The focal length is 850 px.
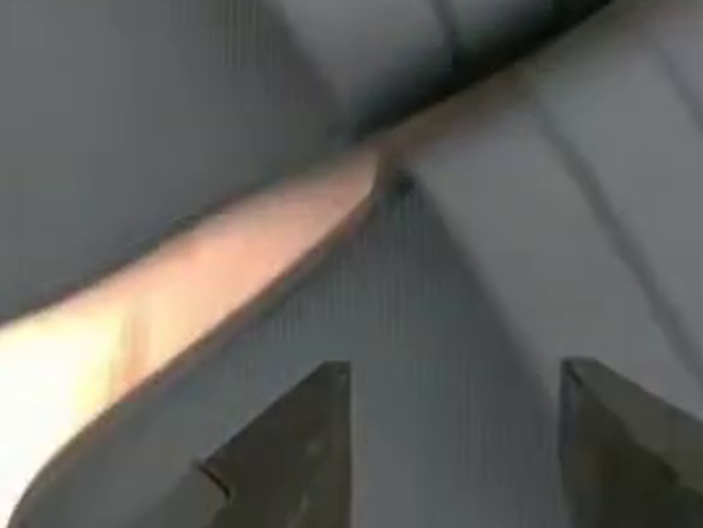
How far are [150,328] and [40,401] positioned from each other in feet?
0.12

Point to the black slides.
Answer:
(578, 142)

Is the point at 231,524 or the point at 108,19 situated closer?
the point at 231,524

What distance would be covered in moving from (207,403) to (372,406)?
0.116 feet

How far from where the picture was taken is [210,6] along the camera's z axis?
173 mm

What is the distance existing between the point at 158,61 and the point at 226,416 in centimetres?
7.5

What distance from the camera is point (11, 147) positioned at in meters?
0.18

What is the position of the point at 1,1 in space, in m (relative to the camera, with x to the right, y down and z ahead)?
(-0.074, -0.055, 0.178)

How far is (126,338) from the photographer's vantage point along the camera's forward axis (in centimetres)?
20.6

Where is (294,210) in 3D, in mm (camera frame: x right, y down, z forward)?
(-13, -12, 196)

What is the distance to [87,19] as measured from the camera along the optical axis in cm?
17.6

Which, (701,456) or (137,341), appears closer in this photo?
(701,456)

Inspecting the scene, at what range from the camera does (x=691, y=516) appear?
69 mm

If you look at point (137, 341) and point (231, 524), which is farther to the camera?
point (137, 341)

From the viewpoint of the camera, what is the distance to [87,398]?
210 mm

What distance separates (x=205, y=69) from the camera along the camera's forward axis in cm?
17.4

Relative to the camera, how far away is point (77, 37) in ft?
0.58

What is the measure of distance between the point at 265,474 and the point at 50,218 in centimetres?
12.4
